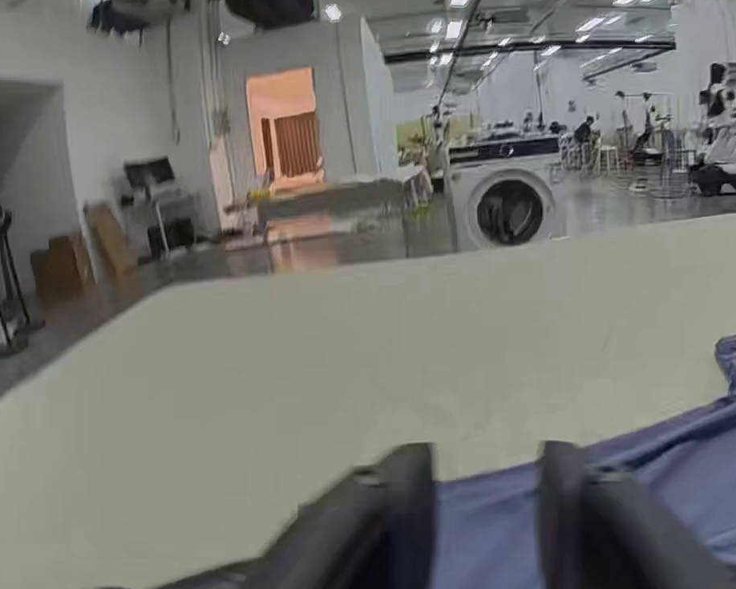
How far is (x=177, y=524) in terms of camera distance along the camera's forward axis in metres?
0.399

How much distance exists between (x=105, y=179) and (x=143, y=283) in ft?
5.985

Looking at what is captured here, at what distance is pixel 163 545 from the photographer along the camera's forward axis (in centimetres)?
37.3

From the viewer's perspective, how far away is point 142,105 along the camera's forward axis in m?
5.873

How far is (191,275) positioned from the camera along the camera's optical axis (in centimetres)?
456.3

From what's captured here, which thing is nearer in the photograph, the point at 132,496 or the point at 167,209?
the point at 132,496

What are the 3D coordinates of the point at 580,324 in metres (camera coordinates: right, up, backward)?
(0.318, -0.050, -0.633)

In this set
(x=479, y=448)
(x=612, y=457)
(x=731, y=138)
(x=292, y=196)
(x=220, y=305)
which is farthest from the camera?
(x=731, y=138)

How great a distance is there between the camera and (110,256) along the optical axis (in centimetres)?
509.5

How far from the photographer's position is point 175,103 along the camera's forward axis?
246.79 inches

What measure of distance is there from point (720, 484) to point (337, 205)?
2.069 m

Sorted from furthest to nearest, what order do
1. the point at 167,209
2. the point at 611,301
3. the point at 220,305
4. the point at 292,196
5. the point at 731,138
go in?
the point at 167,209, the point at 731,138, the point at 292,196, the point at 220,305, the point at 611,301

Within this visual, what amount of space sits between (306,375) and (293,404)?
0.073m

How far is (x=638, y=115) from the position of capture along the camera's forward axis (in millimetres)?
6986

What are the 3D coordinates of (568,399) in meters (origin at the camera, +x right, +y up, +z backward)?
(0.220, -0.123, -0.470)

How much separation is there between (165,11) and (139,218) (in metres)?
2.949

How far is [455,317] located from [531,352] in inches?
7.55

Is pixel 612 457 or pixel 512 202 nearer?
pixel 612 457

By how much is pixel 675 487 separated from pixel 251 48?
25.592 feet

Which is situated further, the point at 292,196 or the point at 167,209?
the point at 167,209

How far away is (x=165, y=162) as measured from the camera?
594.5cm

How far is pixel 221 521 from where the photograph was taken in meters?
0.398

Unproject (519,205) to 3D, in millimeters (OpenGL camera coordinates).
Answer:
(786, 470, -2258)
